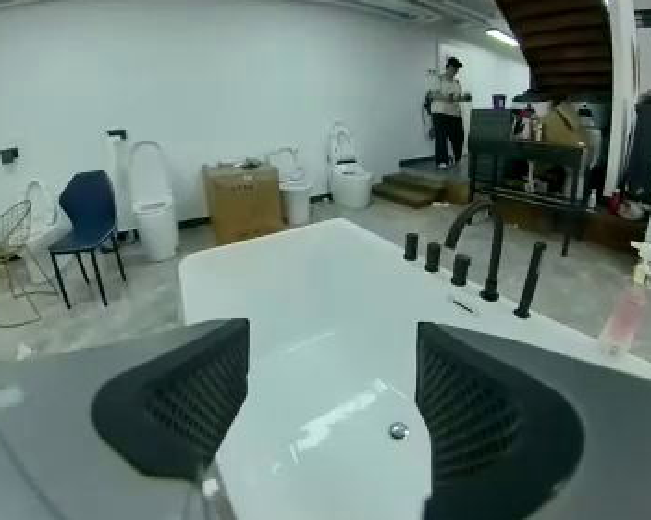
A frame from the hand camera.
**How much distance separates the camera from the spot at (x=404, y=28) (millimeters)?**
It's 3124 mm away.

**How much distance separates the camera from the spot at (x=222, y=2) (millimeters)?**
It's 2045 mm away.

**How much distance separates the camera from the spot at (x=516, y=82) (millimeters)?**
It's 4972 mm away.

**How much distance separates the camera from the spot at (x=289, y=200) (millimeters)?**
It's 2786 mm away.

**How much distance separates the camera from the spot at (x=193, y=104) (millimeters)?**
It's 2412 mm away.

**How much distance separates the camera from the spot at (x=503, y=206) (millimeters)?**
It's 2606 mm away.

